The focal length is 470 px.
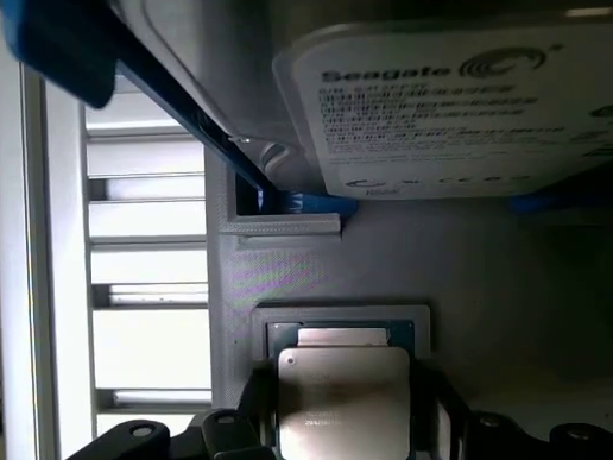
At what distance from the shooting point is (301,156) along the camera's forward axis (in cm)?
8.6

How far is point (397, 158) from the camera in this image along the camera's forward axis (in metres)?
0.087

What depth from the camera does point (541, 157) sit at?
0.287ft

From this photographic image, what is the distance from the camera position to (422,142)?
0.246 feet

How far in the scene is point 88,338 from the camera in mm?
175

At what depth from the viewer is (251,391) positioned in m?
0.127

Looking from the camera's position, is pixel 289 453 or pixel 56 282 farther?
pixel 56 282

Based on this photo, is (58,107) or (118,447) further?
(58,107)

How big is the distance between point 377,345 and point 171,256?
81 mm

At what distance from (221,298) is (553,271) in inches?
4.46

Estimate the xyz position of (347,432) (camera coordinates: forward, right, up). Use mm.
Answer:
(137, 12, -61)

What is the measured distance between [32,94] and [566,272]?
0.667 ft

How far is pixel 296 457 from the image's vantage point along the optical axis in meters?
0.138

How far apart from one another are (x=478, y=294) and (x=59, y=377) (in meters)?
0.158

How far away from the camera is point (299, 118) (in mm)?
61

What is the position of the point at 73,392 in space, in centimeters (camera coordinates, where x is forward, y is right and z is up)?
(17.5, -9.0, -6.2)

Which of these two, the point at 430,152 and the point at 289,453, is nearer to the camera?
the point at 430,152
